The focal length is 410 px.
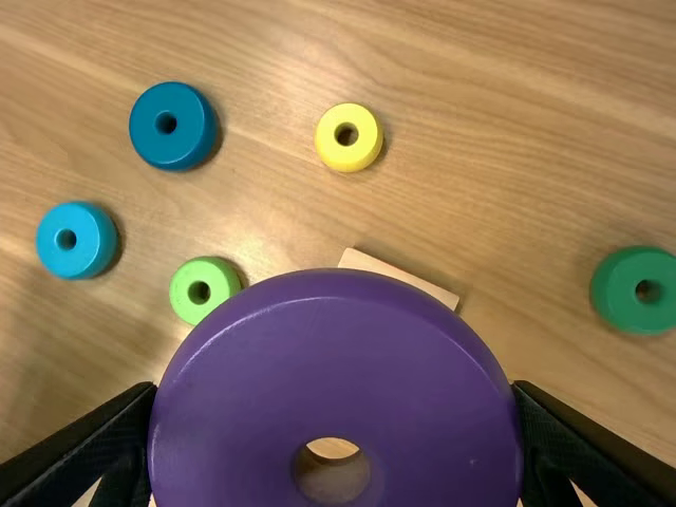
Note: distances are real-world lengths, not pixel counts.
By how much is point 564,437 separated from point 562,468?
1.3 centimetres

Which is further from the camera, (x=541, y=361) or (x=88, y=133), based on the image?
(x=88, y=133)

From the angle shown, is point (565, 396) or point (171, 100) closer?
point (565, 396)

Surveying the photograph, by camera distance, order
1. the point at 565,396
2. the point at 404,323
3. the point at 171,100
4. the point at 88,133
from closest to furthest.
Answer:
the point at 404,323, the point at 565,396, the point at 171,100, the point at 88,133

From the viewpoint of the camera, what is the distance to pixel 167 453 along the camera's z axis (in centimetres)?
7.0

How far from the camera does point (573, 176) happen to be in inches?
11.08

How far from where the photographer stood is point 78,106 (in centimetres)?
33.7

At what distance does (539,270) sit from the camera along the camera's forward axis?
0.28m

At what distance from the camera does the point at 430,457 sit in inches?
2.98

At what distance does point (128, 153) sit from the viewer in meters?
0.33

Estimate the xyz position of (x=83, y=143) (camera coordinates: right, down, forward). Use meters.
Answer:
(-0.205, -0.093, 0.336)

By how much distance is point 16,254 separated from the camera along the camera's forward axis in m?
0.34

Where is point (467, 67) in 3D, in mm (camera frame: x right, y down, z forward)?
(97, -135, 292)

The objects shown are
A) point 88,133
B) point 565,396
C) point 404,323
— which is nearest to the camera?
point 404,323

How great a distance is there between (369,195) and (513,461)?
0.25m

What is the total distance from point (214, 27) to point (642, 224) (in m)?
0.34

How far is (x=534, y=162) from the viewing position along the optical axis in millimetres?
285

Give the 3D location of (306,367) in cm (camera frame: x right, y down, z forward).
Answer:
(-0.4, 2.0, 7.4)

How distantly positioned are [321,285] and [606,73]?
30.8 centimetres

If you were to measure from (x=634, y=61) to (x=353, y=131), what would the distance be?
196 millimetres

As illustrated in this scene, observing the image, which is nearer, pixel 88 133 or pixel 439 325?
pixel 439 325

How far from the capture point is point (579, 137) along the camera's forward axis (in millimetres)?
281
